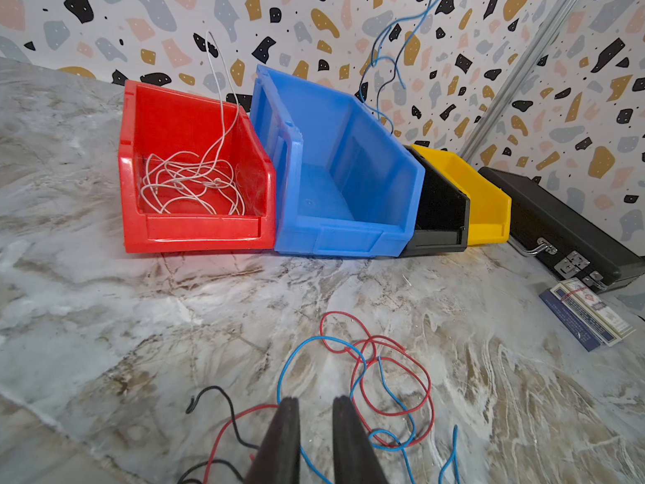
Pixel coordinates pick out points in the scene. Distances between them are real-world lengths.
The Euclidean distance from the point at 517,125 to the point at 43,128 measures 95 centimeters.
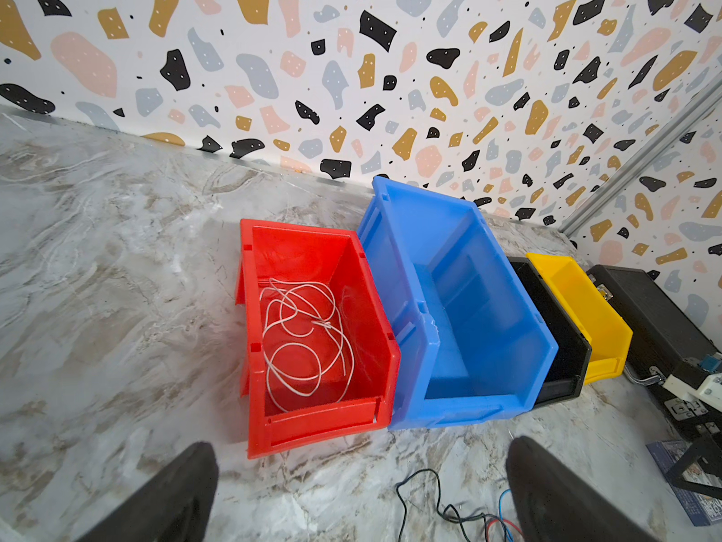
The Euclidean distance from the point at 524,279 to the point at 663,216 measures 49 centimeters.
